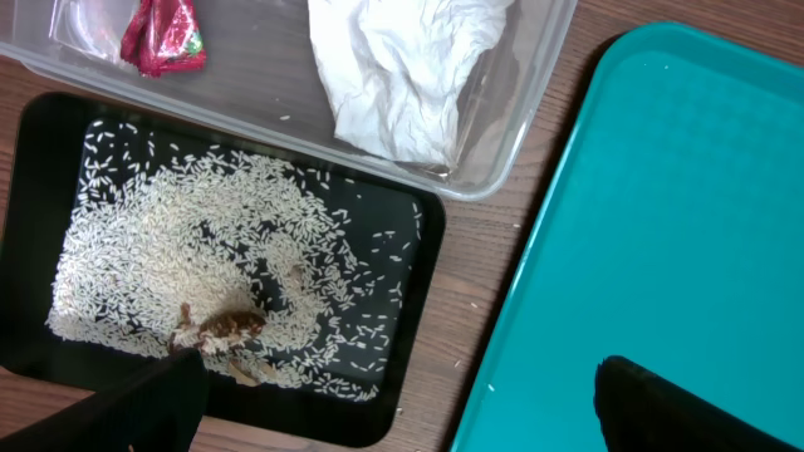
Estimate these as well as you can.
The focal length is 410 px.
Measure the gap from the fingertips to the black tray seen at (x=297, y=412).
0.259 meters

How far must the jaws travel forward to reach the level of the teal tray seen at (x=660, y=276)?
0.191 meters

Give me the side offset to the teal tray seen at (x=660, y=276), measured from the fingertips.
right: 0.197 meters

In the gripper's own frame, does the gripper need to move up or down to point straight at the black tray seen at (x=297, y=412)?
down

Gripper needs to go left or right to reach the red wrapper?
left

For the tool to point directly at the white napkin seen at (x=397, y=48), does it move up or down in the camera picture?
up

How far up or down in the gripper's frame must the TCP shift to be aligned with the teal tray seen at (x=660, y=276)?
down: 0.098 meters

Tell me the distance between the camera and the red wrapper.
0.261 meters

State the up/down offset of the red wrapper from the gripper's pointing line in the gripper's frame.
up: 0.063 meters

